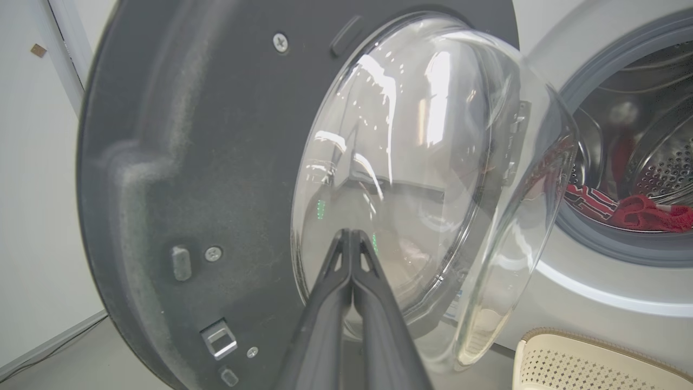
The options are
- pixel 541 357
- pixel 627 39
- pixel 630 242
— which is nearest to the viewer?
pixel 627 39

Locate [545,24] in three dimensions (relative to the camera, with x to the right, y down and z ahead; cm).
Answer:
(24.9, -22.9, 31.8)

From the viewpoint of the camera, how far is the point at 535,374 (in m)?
0.473

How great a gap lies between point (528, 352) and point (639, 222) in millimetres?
279

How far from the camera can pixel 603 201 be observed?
42.5 cm

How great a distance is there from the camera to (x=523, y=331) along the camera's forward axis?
50.7 centimetres

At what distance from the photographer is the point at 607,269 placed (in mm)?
397

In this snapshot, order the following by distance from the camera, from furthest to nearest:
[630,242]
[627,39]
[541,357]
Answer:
[541,357] > [630,242] > [627,39]

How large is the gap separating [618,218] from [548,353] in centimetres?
26.3

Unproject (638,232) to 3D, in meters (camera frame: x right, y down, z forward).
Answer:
(0.432, 0.038, 0.371)

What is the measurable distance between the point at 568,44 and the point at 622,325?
43.8 centimetres

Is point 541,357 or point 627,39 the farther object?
point 541,357

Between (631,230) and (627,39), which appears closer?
(627,39)

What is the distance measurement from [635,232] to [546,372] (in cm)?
29.4

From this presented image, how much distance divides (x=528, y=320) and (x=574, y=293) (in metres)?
0.104

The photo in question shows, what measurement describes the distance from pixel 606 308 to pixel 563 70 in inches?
14.73

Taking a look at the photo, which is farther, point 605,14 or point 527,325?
point 527,325

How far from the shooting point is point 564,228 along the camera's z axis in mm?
410

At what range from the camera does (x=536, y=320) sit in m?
0.482

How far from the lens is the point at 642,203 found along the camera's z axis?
15.84 inches

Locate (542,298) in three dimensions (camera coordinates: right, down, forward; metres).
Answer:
(0.346, 0.163, 0.459)

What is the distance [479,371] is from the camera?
21.07 inches

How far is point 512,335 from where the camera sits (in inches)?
20.74
